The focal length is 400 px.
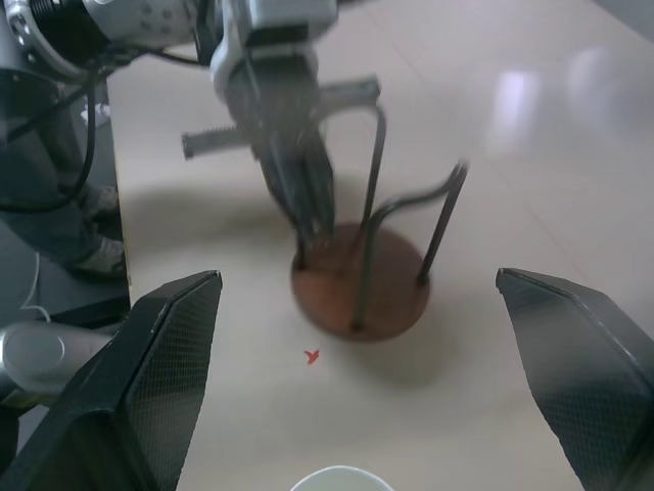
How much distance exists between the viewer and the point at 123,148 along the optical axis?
0.44 meters

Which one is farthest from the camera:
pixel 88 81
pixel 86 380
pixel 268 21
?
pixel 88 81

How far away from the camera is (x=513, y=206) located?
0.41 meters

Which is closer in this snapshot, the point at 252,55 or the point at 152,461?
the point at 152,461

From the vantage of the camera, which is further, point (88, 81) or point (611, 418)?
point (88, 81)

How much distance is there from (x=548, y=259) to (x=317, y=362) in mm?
241

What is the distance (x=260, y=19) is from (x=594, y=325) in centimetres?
16.5

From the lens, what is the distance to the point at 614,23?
63.0cm

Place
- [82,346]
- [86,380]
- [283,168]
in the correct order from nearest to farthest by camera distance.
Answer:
[86,380]
[283,168]
[82,346]

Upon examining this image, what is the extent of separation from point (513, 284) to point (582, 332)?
0.085 feet

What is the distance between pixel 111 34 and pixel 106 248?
1021 millimetres

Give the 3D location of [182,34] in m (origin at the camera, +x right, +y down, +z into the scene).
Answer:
(-0.093, -0.141, 0.266)

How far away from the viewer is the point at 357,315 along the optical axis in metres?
0.27

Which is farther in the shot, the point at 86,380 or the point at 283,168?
the point at 283,168

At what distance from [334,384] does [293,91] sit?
0.712ft

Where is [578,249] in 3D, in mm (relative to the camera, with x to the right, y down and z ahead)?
(251, 4, 389)

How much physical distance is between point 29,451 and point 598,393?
87mm

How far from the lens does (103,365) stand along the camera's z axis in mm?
62

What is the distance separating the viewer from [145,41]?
0.27 meters

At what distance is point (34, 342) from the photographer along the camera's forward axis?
1.244 feet

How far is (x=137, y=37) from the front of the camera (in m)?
0.27

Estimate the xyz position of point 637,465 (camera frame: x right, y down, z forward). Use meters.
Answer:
(0.049, 0.034, 0.062)

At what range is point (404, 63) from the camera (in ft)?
1.76
